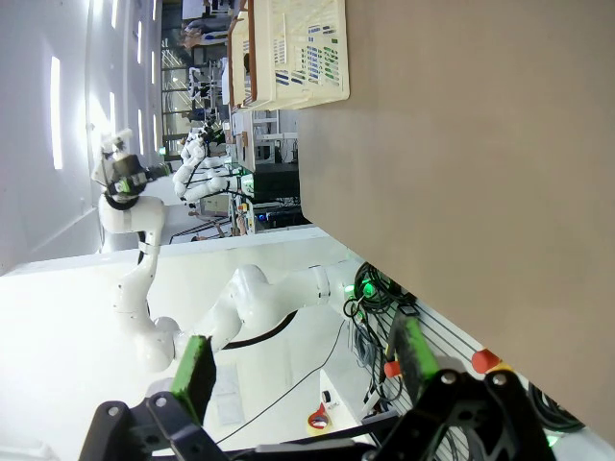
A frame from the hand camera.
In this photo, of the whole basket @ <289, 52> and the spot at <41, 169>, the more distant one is the spot at <41, 169>.
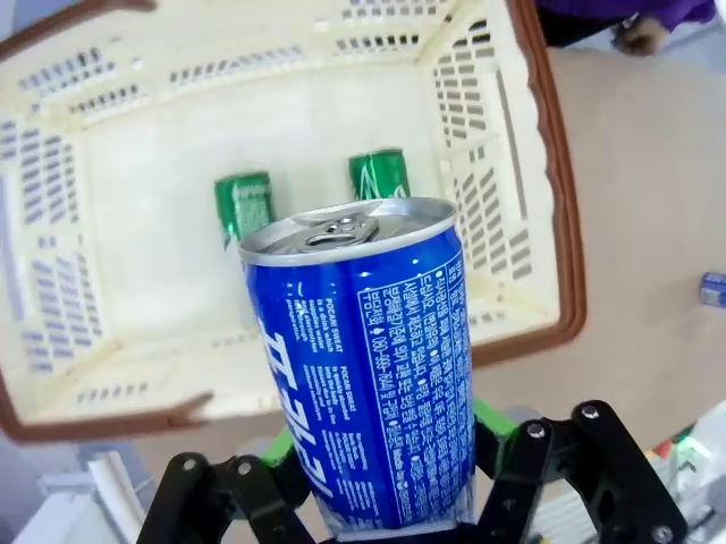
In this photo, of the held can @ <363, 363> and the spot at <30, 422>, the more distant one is the spot at <30, 422>.
